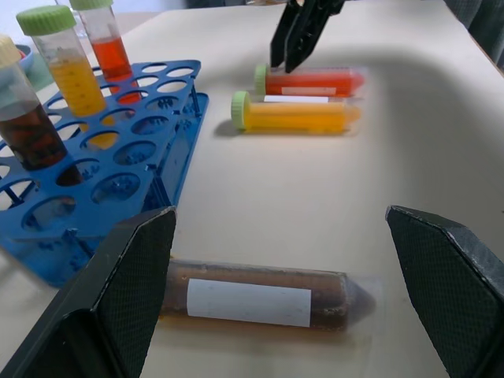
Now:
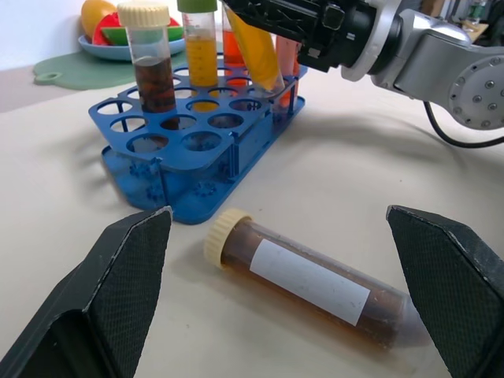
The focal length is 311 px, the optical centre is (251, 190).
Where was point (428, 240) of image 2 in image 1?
on the gripper
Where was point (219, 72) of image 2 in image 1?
[104, 92]
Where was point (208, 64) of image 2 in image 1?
[89, 88]
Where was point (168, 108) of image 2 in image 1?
[59, 156]
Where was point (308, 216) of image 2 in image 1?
[260, 226]
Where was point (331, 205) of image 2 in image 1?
[278, 205]
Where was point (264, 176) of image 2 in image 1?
[198, 195]
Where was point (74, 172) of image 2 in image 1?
out of view
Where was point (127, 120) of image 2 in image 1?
[12, 187]
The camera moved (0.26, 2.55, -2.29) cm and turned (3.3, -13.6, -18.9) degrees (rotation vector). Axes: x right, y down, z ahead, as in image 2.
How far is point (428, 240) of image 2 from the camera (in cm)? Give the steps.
Match in image 1: it moves with the camera, so can't triangulate
Estimated depth ~ 7.8 cm
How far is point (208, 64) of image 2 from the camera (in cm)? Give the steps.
Match in image 1: (89, 88)
Lens distortion: small
With the camera's turn undone = (89, 88) rotated by (-3.3, 13.6, 18.9) degrees = (209, 83)
Parallax in y = 83 - 64 = 19 px
Pixels from centre = 83 - 190 = -107 px
Depth = (focal length * move down - pixels from centre * move ahead) / parallax = (311 * 2.55 - (-107) * (-2.29)) / 19 = (793.05 - 245.03) / 19 = 548.02 / 19 = 28.8 cm
